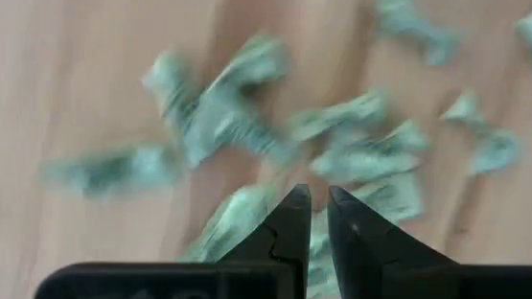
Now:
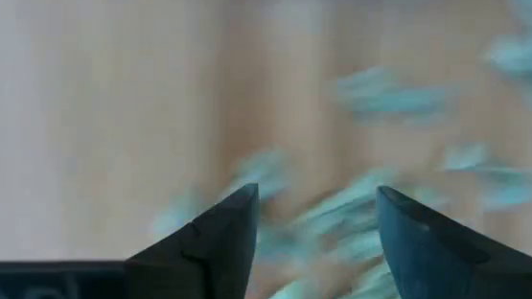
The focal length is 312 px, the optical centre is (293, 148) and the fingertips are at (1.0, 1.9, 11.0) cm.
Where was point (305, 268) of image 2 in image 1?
[283, 172]
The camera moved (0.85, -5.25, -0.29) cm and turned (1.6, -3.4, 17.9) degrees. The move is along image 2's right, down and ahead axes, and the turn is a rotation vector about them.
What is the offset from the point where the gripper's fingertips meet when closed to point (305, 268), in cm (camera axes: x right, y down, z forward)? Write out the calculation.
In image 1: (283, 172)
Lens distortion: small
Corrected for the turn = (283, 172) rotated by (-1.6, 3.4, -17.9) degrees = (310, 180)
Parallax in y = 180 − 268 = -88 px
Pixels from centre = 180 − 148 = 32 px
Depth = (focal length × move down − pixels from centre × move ahead) ÷ parallax = (312 × (-5.25) − 32 × (-0.29)) ÷ (-88) = (-1638 − (-9.28)) ÷ (-88) = -1628.72 ÷ (-88) = 18.5 cm
Right of the camera = (x − centre x) × depth ÷ focal length = (305 − 293) × 18.5 ÷ 312 = 0.7 cm
Down from the camera = (y − centre y) × depth ÷ focal length = (268 − 148) × 18.5 ÷ 312 = 7.1 cm
From the fingertips = (right, down, depth) − fingertips = (0.7, 7.1, 18.5) − (1.0, 1.9, 11.0) = (-0.3, 5.2, 7.5) cm
Between the fingers? no
